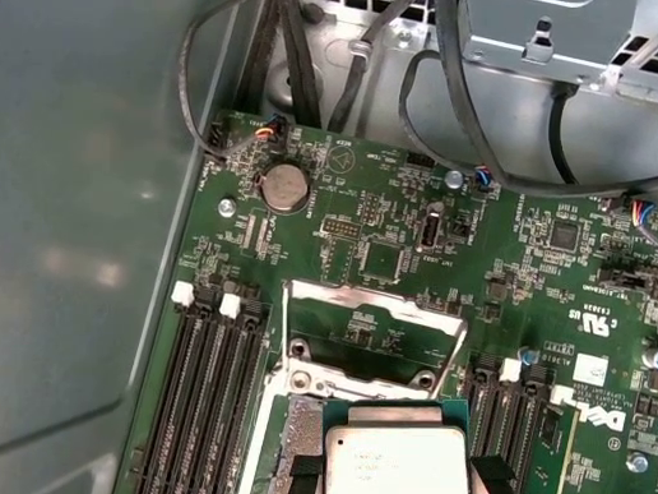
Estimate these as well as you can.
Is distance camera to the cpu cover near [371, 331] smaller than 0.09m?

No.

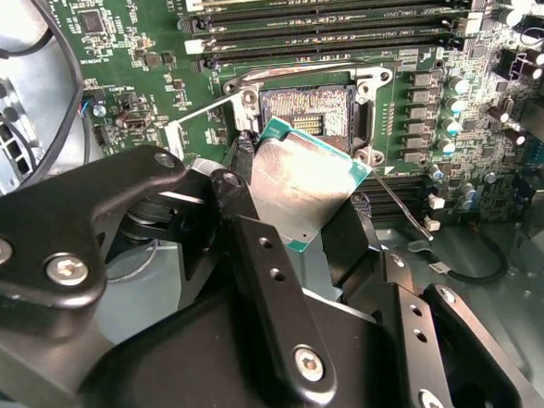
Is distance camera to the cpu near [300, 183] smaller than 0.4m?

Yes.

